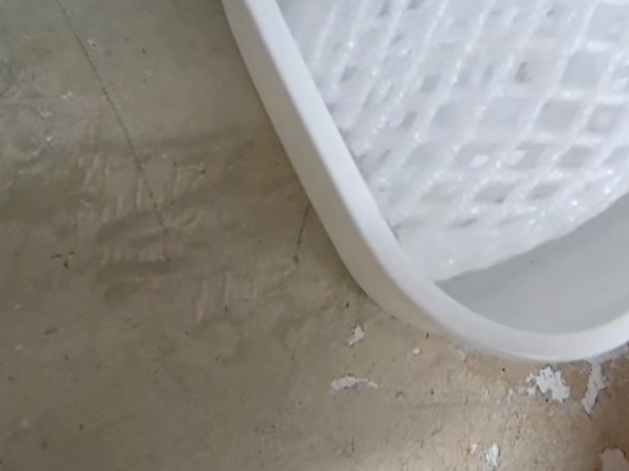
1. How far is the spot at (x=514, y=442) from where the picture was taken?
Roughly 20 centimetres.
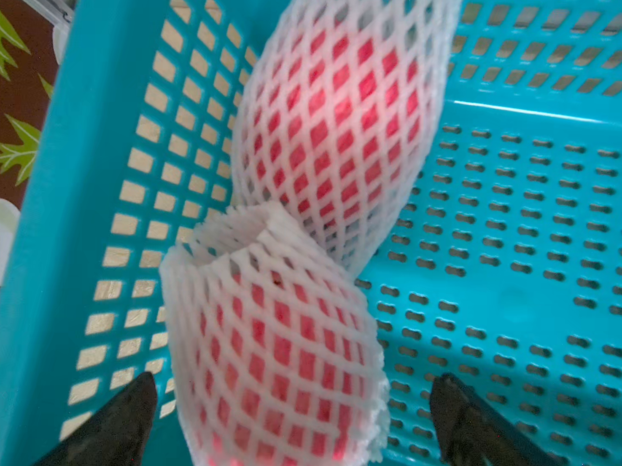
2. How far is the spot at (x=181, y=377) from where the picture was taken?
Roughly 9 centimetres.
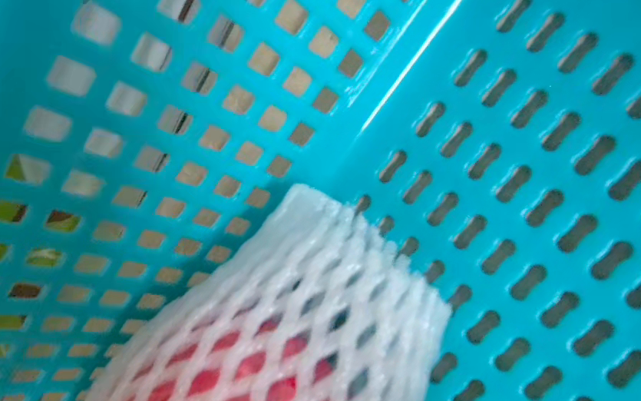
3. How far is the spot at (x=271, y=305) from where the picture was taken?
Roughly 13 centimetres.
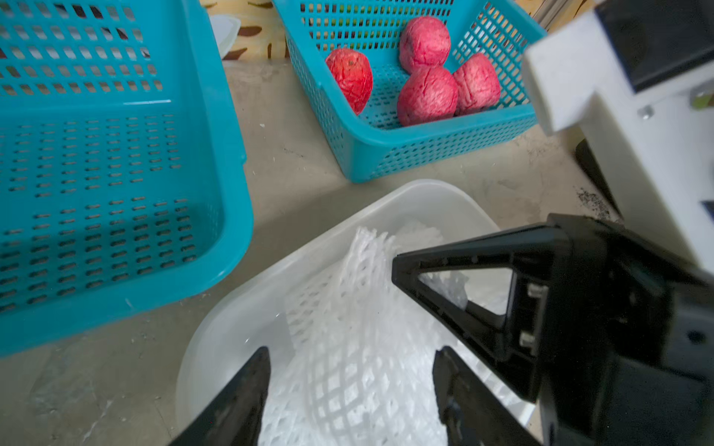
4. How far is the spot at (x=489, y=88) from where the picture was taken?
Roughly 33 centimetres.
